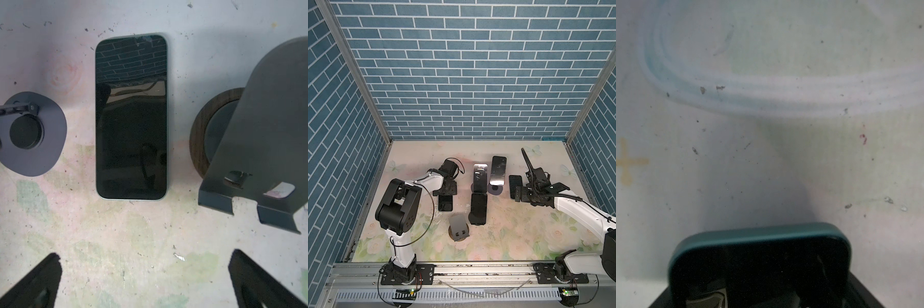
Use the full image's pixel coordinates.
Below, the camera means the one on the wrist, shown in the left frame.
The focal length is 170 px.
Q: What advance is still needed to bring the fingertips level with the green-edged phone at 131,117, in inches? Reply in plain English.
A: Moving straight along its axis, the tool tip reaches the level of the green-edged phone at 131,117 after 4.2 in.
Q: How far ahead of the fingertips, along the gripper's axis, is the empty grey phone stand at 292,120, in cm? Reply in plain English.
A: Counting only the direction the gripper points, the empty grey phone stand at 292,120 is ahead of the jaw tips by 2.4 cm.
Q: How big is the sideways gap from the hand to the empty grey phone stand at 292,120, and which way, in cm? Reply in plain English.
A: The horizontal offset in the image from the tool tip to the empty grey phone stand at 292,120 is 7.6 cm right.
